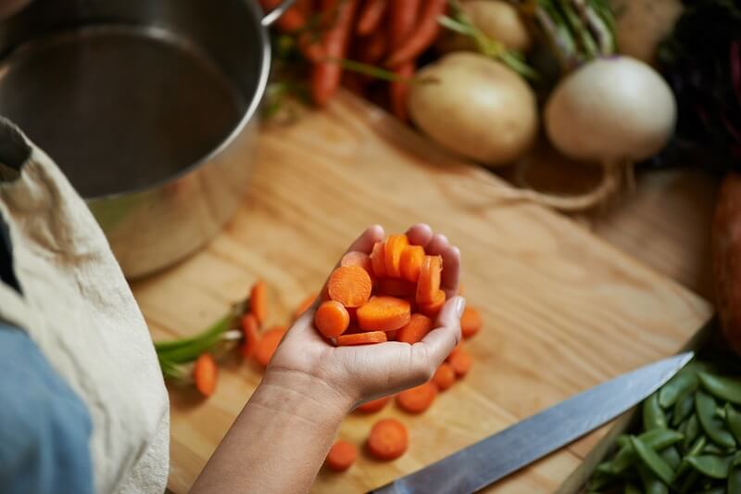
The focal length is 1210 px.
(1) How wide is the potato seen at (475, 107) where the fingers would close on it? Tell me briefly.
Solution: About 76 millimeters across.
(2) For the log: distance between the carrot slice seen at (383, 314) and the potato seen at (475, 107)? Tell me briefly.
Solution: The distance is about 279 millimeters.
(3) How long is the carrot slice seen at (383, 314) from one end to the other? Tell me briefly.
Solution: I'd put the carrot slice seen at (383, 314) at 31 millimeters.
